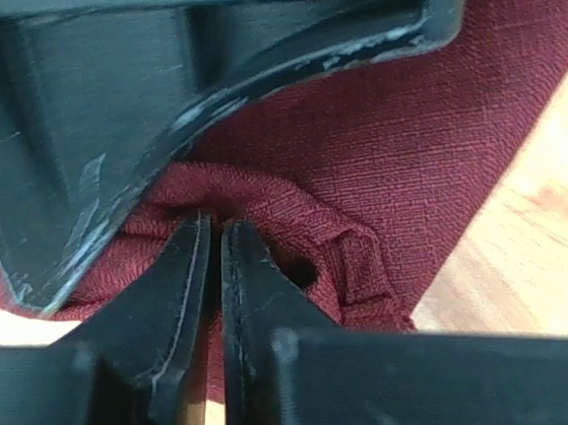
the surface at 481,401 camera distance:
34 mm
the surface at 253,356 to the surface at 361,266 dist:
90 mm
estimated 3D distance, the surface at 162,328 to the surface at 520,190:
111 mm
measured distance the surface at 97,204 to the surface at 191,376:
56 mm
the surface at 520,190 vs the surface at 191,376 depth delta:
84 mm
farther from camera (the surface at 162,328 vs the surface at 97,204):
the surface at 97,204
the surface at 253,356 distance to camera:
74 mm
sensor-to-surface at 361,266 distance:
161 mm
